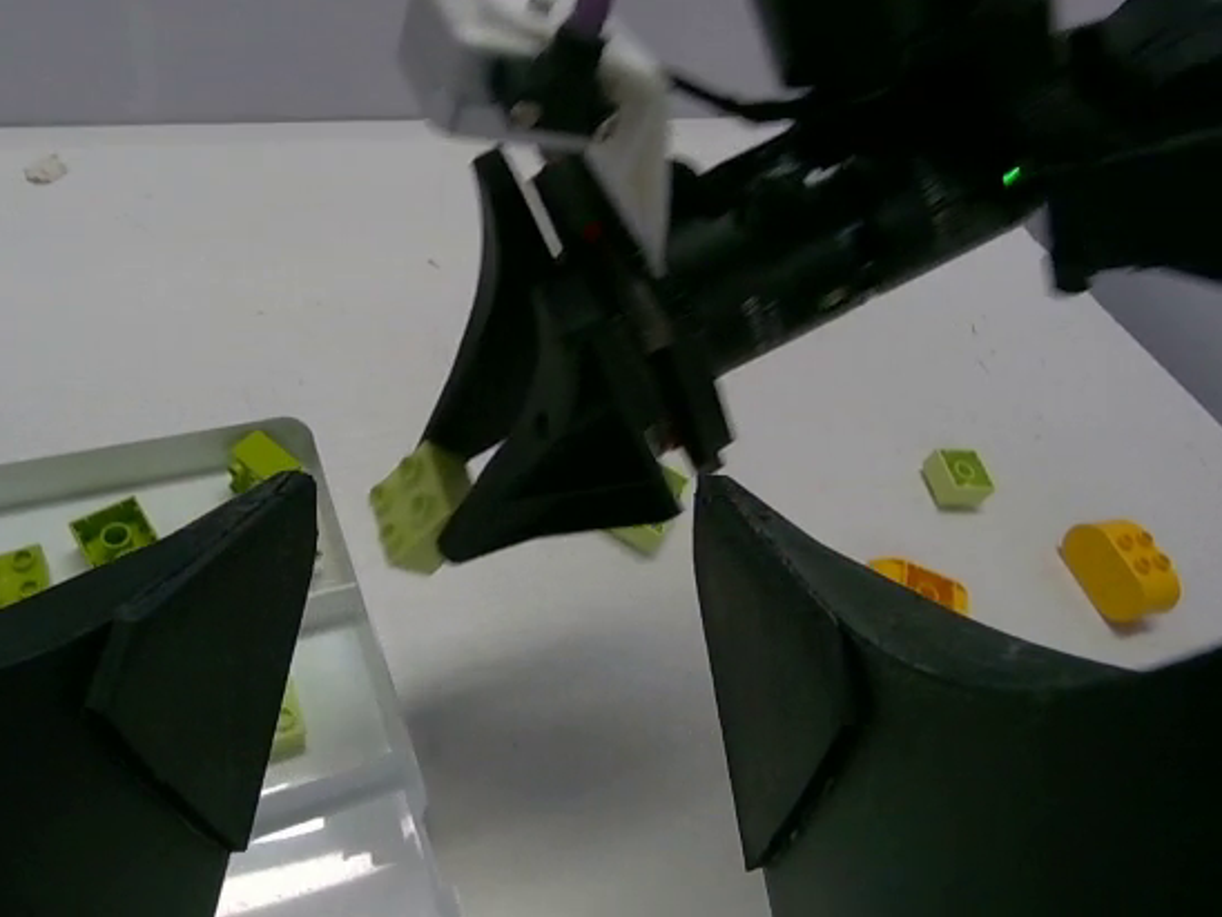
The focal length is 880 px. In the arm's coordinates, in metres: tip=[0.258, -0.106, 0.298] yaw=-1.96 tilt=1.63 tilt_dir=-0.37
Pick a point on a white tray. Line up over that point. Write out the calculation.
White tray: at (348, 799)
Spot straight below the gripper: (351, 902)
Gap right in the picture ~ -0.006 m
Gap up in the picture ~ 0.039 m
Picture right, in the arm's axes = (cos(yaw), sin(yaw)) = (cos(-1.96), sin(-1.96)) = (-0.379, -0.925)
Picture up, in the arm's axes = (-sin(yaw), cos(yaw)) = (0.925, -0.379)
Move = gap right * picture right + gap up * picture up = -0.006 * (-0.379, -0.925) + 0.039 * (0.925, -0.379) = (0.038, -0.009) m
New position = tip + move = (0.258, -0.106) + (0.038, -0.009) = (0.296, -0.115) m
Distance to move = sqrt(0.038**2 + (-0.009)**2) = 0.039 m
Lined up already (within 0.02 m)? 0.039 >= 0.02, so no
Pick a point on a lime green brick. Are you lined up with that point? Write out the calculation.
Lime green brick: at (1, 581)
Spot straight below the gripper: (351, 902)
Gap right in the picture ~ -0.174 m
Gap up in the picture ~ 0.111 m
Picture right, in the arm's axes = (cos(yaw), sin(yaw)) = (cos(-1.96), sin(-1.96)) = (-0.379, -0.925)
Picture up, in the arm's axes = (-sin(yaw), cos(yaw)) = (0.925, -0.379)
Move = gap right * picture right + gap up * picture up = -0.174 * (-0.379, -0.925) + 0.111 * (0.925, -0.379) = (0.169, 0.119) m
New position = tip + move = (0.258, -0.106) + (0.169, 0.119) = (0.427, 0.013) m
Distance to move = sqrt(0.169**2 + 0.119**2) = 0.207 m
Lined up (within 0.02 m)? 0.207 >= 0.02, so no
